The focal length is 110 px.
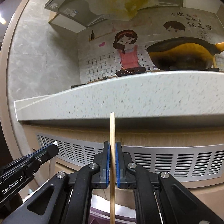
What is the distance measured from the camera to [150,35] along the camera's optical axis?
57.0 cm

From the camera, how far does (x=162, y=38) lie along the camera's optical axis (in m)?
0.54

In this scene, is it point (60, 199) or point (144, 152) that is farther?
point (144, 152)

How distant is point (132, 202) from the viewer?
20.0cm

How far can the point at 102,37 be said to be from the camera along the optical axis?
0.72 m

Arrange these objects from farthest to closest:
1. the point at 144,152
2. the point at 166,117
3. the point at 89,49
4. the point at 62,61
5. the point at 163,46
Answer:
the point at 89,49, the point at 62,61, the point at 163,46, the point at 144,152, the point at 166,117

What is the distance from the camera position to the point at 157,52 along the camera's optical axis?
0.32m

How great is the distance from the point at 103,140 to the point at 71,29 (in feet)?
3.47

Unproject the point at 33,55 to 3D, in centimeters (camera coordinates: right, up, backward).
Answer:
(-50.5, 37.1, -46.7)

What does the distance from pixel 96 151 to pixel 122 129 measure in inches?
3.09

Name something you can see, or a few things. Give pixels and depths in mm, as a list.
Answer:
- wooden chopstick (112, 131): 127 mm

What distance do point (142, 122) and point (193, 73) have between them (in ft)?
0.34

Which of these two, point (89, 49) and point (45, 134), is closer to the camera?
point (45, 134)

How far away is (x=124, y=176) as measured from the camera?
0.07 metres

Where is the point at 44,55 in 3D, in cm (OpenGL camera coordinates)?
(-46.3, 39.5, -55.5)

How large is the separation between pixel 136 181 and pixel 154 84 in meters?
0.10

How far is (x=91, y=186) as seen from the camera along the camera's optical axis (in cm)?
6.1

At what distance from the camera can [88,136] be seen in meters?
0.21
